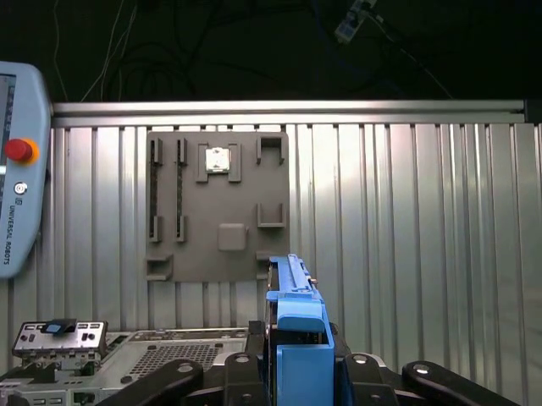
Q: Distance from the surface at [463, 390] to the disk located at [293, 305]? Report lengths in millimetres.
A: about 58 millimetres
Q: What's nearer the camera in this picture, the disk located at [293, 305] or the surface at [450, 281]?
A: the disk located at [293, 305]
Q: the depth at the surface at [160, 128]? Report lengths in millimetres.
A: about 495 millimetres
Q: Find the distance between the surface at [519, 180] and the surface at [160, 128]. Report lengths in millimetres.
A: about 562 millimetres
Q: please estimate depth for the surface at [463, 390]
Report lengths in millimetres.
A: about 95 millimetres
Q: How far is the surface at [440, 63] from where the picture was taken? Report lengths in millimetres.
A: about 1400 millimetres
